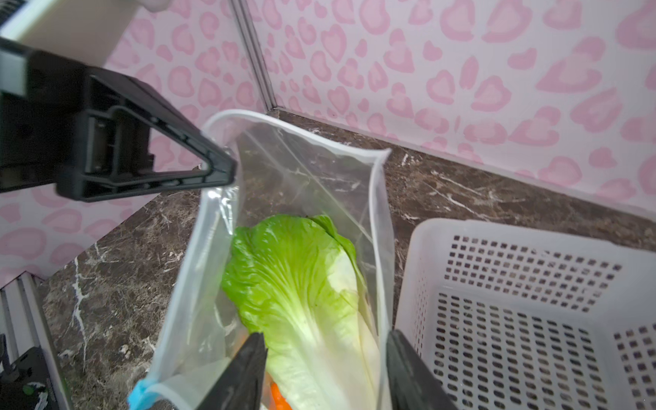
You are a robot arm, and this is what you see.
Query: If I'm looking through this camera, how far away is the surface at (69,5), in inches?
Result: 4.5
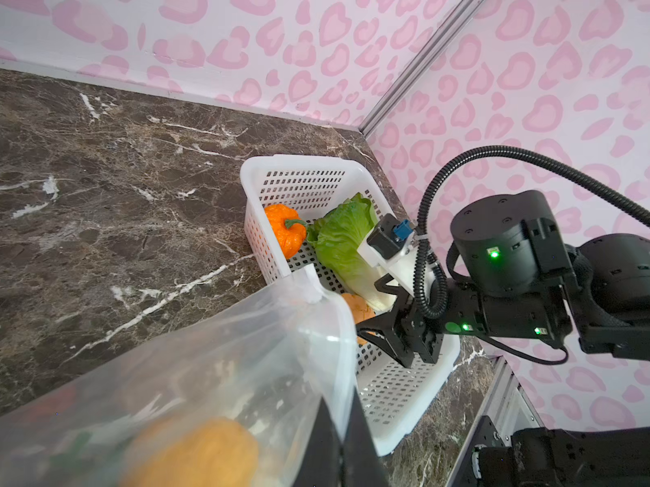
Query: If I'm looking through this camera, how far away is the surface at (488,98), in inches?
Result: 25.0
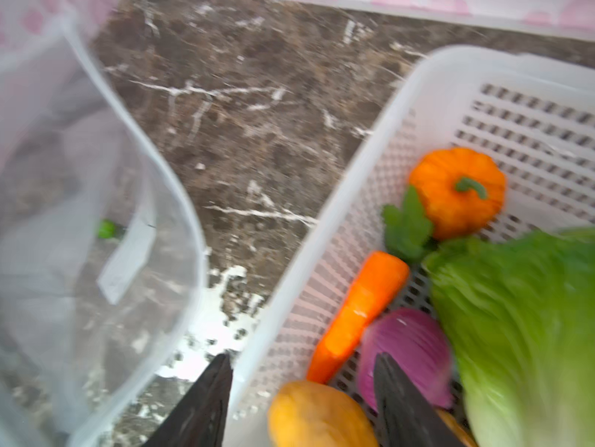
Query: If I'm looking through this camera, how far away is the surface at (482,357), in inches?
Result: 6.1
